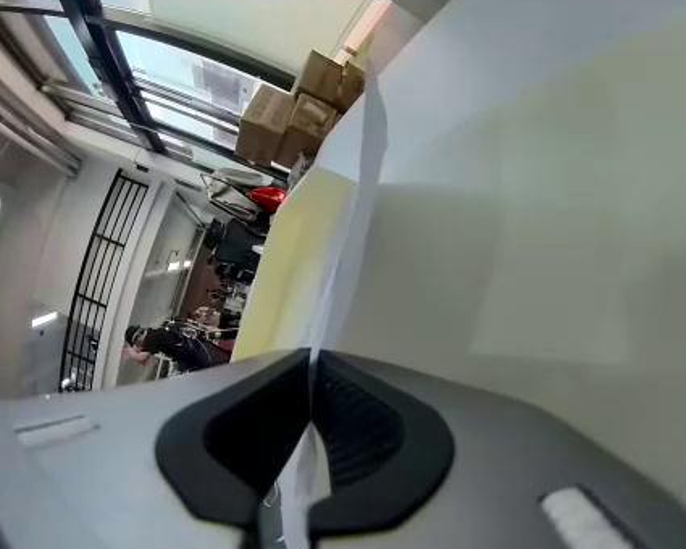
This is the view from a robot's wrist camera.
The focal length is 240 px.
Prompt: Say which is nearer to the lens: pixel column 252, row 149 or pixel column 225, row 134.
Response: pixel column 252, row 149

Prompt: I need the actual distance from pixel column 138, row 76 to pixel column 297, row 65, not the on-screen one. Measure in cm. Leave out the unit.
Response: 165

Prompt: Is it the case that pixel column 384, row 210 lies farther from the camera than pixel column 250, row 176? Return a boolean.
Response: False

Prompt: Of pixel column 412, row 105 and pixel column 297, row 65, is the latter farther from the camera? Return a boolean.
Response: True

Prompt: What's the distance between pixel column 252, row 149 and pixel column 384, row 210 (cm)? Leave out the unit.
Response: 85

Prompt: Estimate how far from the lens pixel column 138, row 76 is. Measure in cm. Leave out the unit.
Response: 127

